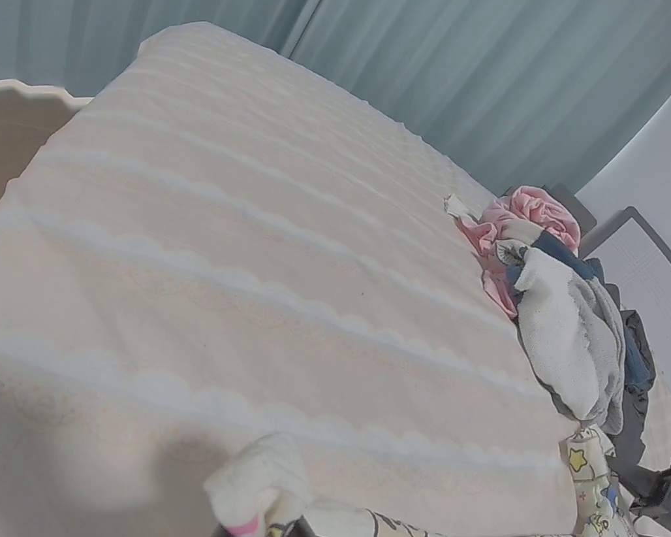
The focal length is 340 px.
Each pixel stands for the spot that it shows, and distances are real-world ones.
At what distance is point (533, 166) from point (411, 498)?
1.940 m

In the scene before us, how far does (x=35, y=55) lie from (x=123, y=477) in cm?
141.8

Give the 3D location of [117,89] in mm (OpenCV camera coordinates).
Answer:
(-214, -199, 294)

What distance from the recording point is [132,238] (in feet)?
0.535

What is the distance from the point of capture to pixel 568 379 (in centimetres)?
34.9

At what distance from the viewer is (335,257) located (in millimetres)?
262

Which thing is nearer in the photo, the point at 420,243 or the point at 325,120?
the point at 420,243

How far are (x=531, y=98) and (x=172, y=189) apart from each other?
1.670 metres

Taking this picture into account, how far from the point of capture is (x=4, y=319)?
95 millimetres

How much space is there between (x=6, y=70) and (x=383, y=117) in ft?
4.194

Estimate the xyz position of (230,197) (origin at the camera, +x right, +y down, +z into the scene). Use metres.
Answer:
(-0.075, -0.053, 0.241)

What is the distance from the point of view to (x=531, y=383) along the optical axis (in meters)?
0.340

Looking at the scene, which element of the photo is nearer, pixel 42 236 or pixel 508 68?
pixel 42 236

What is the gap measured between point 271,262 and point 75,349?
129 mm

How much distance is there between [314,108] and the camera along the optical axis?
564mm

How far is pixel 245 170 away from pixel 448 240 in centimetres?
29.7

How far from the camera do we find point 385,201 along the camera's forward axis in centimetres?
42.0

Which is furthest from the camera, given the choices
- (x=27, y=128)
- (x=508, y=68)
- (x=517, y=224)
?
(x=508, y=68)

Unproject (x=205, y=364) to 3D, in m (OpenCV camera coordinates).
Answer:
(-0.056, 0.041, 0.137)

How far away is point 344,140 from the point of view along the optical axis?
20.32 inches

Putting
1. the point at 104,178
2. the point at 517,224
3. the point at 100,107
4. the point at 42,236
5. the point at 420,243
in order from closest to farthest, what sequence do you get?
1. the point at 42,236
2. the point at 104,178
3. the point at 100,107
4. the point at 420,243
5. the point at 517,224

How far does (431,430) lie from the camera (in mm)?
195
